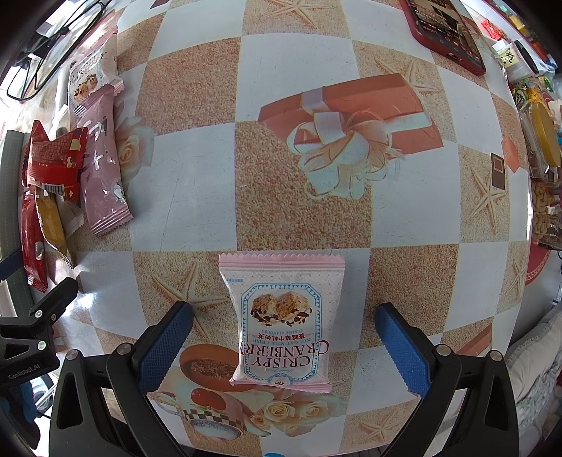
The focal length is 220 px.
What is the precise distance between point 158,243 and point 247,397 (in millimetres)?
117

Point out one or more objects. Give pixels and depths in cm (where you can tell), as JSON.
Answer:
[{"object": "red phone", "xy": [446, 31]}, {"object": "cranberry pack", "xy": [282, 316], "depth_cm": 9.1}]

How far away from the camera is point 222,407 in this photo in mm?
116

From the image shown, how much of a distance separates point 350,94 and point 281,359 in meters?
0.14

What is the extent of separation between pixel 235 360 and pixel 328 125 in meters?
0.14

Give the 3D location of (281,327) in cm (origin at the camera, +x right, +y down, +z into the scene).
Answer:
(0.0, 4.0, 9.0)

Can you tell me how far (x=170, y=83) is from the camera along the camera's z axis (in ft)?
0.29

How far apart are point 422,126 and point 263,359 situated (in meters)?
0.15

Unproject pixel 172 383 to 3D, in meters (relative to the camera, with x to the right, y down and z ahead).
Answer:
(-0.084, 0.111, 0.122)

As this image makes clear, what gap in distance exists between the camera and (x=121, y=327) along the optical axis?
0.11 m

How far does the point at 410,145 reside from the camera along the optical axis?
93 mm

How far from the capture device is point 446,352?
0.06 m

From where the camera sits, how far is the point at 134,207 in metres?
0.10

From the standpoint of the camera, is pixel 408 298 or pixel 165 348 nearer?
pixel 165 348

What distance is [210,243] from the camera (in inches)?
4.02

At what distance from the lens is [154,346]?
0.07 m
